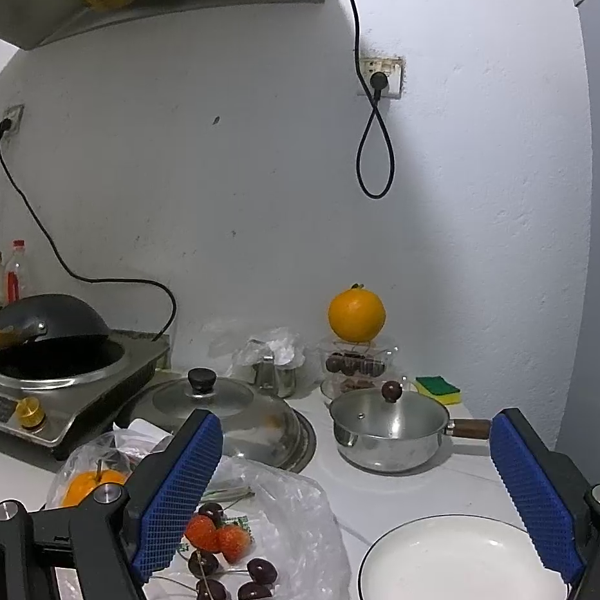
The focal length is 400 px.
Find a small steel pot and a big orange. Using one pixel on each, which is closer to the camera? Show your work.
Small steel pot: at (416, 421), depth ≈ 54.9 cm
Big orange: at (355, 310), depth ≈ 63.0 cm
Comparison: 54.9 < 63.0
Answer: small steel pot
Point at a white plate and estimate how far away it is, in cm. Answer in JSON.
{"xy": [463, 592], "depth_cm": 27.2}
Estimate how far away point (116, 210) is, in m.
0.747
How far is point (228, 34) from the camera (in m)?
0.688
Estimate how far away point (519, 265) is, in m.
0.774
